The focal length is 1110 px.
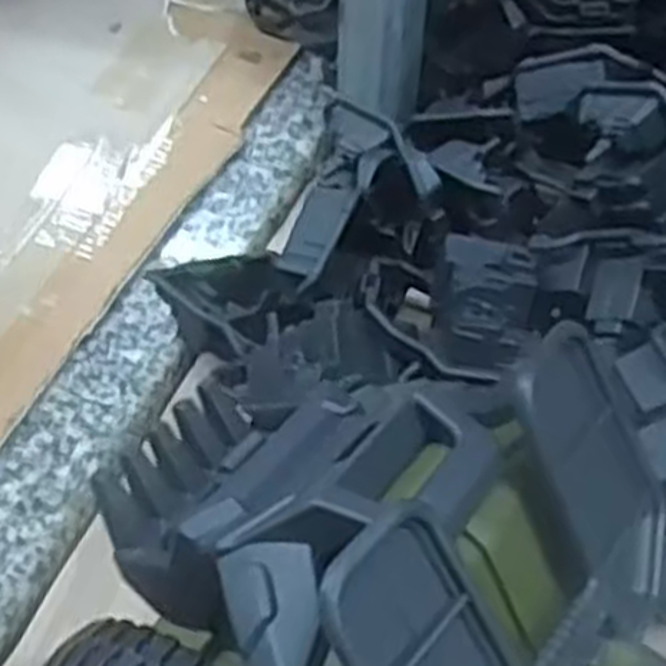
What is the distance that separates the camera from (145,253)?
1.681 feet

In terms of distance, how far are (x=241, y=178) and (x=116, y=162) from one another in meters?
0.062

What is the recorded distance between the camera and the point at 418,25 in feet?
1.636

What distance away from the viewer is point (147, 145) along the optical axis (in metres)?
0.555

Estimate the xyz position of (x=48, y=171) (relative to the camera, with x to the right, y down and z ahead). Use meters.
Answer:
(-0.139, -0.079, 0.540)

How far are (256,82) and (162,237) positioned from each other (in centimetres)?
12.0

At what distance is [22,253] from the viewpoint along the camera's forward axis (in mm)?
504

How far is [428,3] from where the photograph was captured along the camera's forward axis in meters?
0.500

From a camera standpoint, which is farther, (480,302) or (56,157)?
(56,157)

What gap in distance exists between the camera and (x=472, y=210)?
1.512 feet

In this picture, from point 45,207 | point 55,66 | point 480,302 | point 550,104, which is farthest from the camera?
point 55,66

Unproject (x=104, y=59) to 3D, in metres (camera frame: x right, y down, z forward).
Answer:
(-0.124, -0.147, 0.601)

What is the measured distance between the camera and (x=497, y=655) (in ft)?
0.472

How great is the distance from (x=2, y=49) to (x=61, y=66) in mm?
39

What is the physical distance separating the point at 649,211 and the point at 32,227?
0.272 meters

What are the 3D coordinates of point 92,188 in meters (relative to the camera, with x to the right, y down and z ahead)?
(-0.116, -0.069, 0.534)

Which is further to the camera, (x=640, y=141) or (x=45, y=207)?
(x=45, y=207)

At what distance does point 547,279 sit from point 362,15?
15.0 cm

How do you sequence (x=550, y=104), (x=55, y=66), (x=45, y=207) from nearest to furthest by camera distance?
(x=550, y=104) < (x=45, y=207) < (x=55, y=66)

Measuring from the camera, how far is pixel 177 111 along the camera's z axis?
57.4cm

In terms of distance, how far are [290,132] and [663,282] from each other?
240mm

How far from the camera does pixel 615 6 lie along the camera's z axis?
1.631ft
